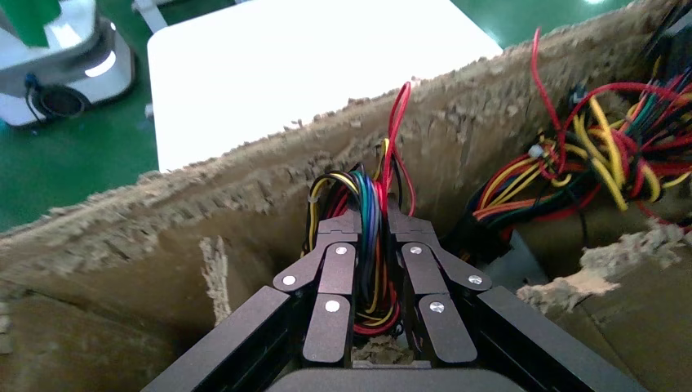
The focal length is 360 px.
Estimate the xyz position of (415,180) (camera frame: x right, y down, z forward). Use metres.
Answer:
(0.037, -0.011, 0.199)

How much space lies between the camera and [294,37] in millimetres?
677

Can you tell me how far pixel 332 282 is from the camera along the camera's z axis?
9.7 centimetres

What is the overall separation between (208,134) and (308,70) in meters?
0.203

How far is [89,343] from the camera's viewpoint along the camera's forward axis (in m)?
0.183

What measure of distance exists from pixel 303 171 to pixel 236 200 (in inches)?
1.35

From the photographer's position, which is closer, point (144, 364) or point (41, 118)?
point (144, 364)

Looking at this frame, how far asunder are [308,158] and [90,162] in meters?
1.735

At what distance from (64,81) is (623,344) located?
2007 millimetres

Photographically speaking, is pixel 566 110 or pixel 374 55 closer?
pixel 566 110

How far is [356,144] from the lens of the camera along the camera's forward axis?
0.167 meters

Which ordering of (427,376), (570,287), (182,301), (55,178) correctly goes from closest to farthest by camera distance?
1. (427,376)
2. (570,287)
3. (182,301)
4. (55,178)

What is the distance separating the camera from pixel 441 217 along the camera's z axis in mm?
238

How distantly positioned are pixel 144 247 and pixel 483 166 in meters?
0.185

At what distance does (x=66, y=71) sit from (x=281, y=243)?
1.838 meters

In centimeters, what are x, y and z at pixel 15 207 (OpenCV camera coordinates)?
(-137.2, 3.2, 145.4)

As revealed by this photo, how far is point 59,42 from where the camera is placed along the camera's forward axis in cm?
143.4

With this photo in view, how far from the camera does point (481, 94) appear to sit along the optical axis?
173mm

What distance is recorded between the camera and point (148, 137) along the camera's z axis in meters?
1.527

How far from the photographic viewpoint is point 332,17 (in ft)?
2.268

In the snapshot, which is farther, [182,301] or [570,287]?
[182,301]

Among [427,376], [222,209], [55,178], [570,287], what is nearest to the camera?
[427,376]

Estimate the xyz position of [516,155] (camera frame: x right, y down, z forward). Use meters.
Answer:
(0.100, -0.026, 0.211)
